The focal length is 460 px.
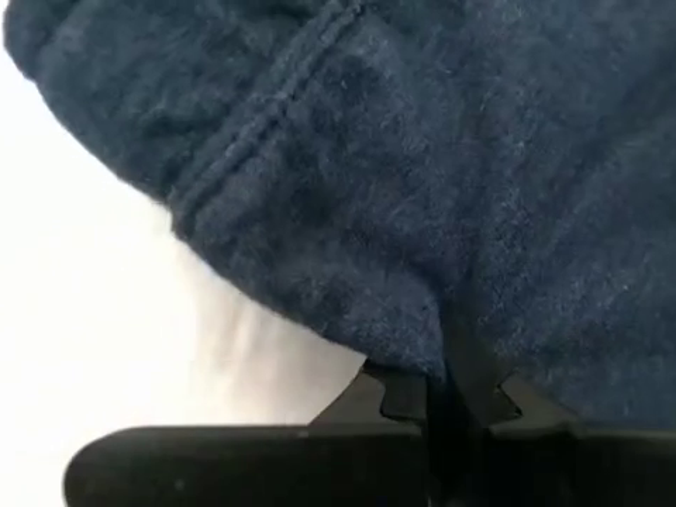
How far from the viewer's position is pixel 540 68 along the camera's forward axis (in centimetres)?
11.4

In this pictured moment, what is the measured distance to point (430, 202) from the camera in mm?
112

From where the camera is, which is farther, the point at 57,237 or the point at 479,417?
the point at 57,237

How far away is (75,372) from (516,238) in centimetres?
10.8

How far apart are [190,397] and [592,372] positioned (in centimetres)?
9.6

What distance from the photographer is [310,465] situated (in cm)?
3.6

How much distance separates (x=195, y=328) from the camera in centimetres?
10.7

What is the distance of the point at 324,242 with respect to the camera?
10.9cm

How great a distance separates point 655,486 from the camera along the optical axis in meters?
0.033

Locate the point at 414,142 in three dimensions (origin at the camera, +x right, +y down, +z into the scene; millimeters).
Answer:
(19, -27, 112)

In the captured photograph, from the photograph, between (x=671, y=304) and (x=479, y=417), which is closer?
(x=479, y=417)

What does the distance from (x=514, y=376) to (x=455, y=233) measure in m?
0.049

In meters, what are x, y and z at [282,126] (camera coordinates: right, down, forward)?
(-0.013, -0.029, 0.107)

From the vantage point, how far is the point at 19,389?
10.5 centimetres

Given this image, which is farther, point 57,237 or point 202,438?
point 57,237

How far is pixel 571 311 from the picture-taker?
108mm

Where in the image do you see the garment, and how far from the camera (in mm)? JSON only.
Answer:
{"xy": [545, 240], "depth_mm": 112}

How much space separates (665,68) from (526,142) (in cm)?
4.4
